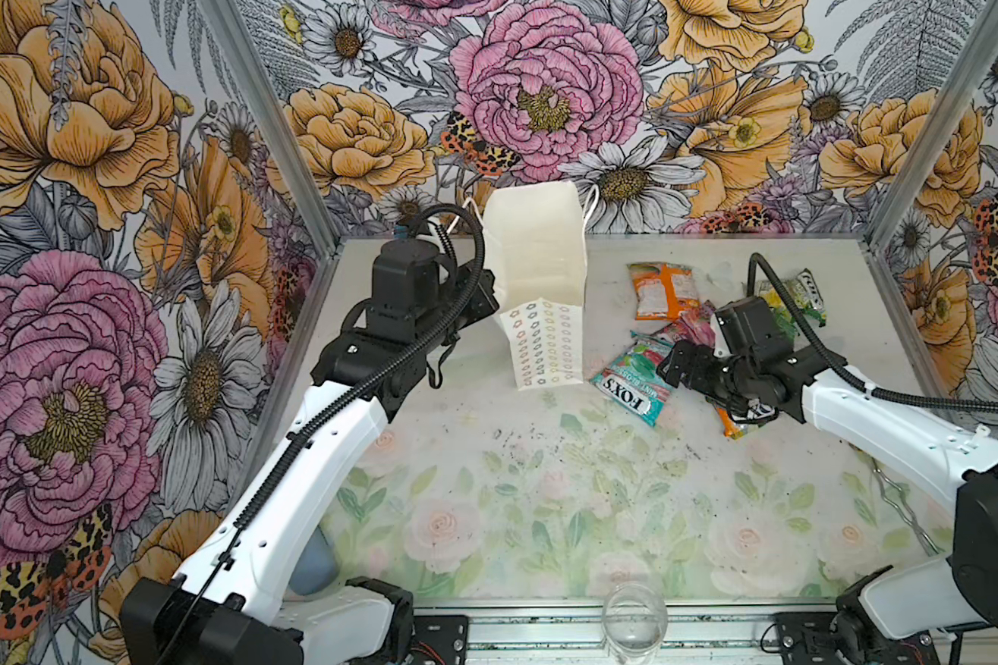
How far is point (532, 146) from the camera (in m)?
1.096
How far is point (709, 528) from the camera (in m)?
0.855
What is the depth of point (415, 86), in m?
1.002
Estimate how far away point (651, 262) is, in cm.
117.2
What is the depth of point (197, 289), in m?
0.855
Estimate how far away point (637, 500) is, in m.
0.882
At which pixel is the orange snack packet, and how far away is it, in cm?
(662, 290), 110.8 cm
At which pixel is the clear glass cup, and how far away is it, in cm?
(634, 611), 78.6 cm
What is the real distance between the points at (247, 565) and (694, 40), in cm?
91.8
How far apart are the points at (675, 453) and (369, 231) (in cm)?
80.5
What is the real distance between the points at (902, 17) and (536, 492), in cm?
95.0
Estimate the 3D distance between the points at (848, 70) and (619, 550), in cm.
87.2
